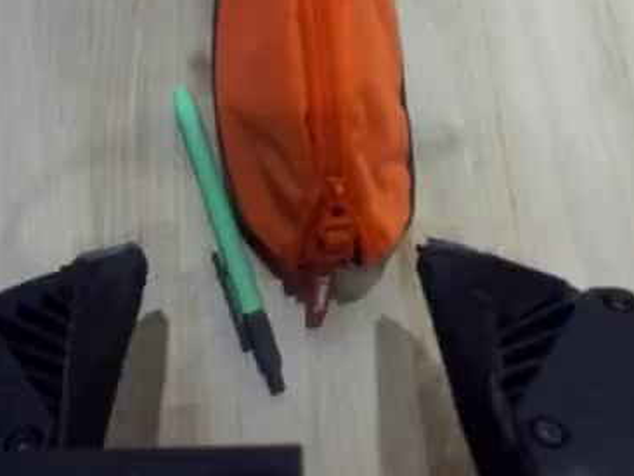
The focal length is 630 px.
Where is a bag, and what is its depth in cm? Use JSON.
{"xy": [314, 85], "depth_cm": 21.7}
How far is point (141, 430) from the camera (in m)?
0.254
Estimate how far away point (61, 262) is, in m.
0.271
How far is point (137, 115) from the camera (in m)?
0.298
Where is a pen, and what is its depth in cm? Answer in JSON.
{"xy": [220, 206], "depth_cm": 28.0}
